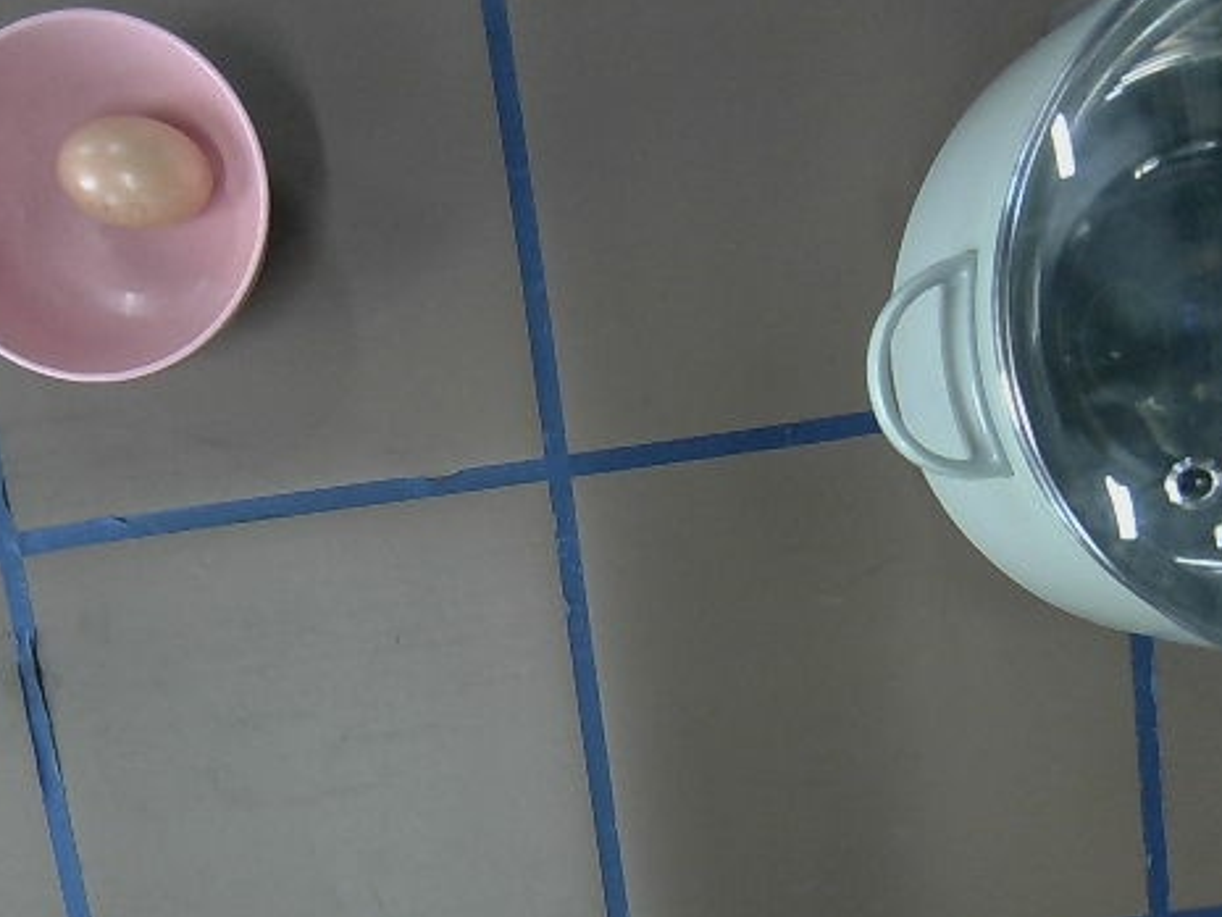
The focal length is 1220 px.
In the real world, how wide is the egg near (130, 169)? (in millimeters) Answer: 42 mm
